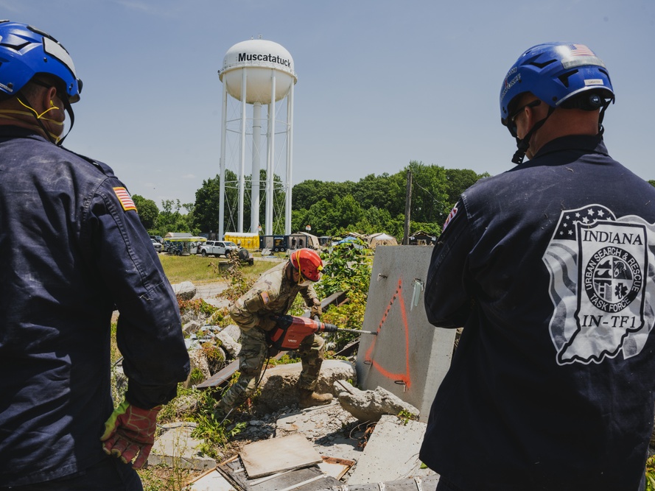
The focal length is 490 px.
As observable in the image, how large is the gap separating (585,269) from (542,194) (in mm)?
248

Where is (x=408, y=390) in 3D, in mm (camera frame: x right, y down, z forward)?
(764, 1372, 4638)

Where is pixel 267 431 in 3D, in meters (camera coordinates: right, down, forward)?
(-0.66, 2.02, 5.30)

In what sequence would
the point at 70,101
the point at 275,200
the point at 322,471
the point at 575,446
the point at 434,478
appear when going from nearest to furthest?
the point at 575,446 < the point at 70,101 < the point at 434,478 < the point at 322,471 < the point at 275,200

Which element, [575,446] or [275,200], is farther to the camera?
[275,200]

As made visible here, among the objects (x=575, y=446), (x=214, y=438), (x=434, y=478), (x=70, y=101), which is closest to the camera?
(x=575, y=446)

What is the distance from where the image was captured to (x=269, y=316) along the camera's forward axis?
216 inches

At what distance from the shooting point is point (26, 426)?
1380 millimetres

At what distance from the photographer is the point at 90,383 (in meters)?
1.55

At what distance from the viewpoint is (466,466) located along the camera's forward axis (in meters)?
1.48

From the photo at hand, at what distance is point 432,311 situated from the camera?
5.76ft

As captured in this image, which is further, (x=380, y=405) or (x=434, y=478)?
(x=380, y=405)

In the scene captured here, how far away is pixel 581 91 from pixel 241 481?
142 inches

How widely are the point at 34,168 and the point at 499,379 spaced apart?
1.54 meters

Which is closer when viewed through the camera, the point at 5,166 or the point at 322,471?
the point at 5,166

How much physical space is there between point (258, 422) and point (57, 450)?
4278 millimetres

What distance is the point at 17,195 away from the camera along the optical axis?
1428 millimetres

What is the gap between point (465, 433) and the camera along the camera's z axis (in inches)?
59.4

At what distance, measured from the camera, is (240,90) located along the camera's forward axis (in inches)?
1478

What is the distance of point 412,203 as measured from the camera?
227 ft

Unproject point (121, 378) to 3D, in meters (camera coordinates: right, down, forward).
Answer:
(-2.17, 1.40, 5.09)

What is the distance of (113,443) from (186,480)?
264cm

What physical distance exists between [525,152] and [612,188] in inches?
15.7
